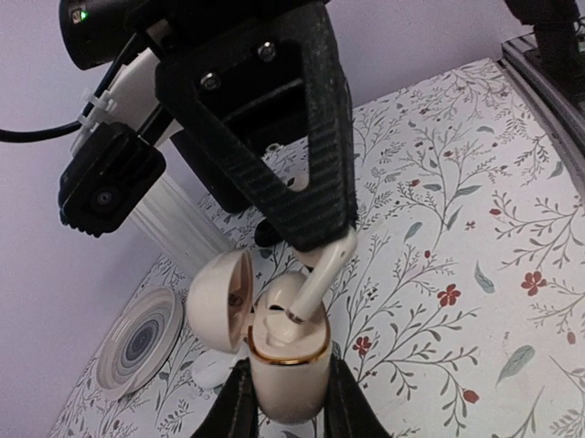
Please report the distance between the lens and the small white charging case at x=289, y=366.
68 mm
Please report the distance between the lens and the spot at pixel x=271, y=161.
665 mm
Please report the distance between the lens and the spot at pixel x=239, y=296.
83 mm
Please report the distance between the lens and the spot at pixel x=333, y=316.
254 mm
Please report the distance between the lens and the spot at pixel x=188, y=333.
358 mm
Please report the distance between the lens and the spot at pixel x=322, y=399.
71 mm
